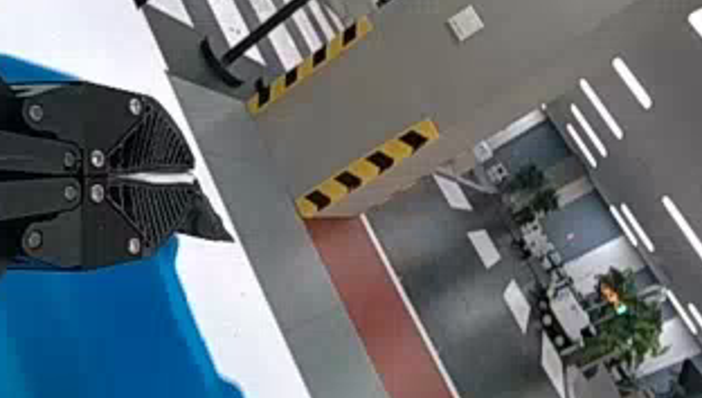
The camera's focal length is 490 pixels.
how far behind the spot at (277, 390), depth-wise, is the spot at (271, 100)? Answer in cm. Answer in JSON. -> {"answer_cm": 216}
From this vantage point, how far off is the spot at (385, 178)? Answer in cm. Answer in JSON. -> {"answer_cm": 260}
How far does the camera sit from the spot at (518, 100)? Answer in cm. Answer in JSON. -> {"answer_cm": 238}
Report the depth value at the spot at (349, 327). Answer in cm. Answer in JSON. -> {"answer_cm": 232}
Judging from the image, how far is the spot at (385, 178) from the spot at (356, 394)? Answer in cm. Answer in JSON. -> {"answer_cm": 108}
For this image, is the spot at (300, 210) less than 400 cm away from the camera? Answer in JSON. -> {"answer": true}
How far is the spot at (356, 394) from where the picture was taken? Answer in cm. Answer in JSON. -> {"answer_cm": 206}
Measure the straight-line distance from the spot at (349, 327) to the spot at (300, 210). Answer in cm. Answer in JSON. -> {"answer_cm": 63}
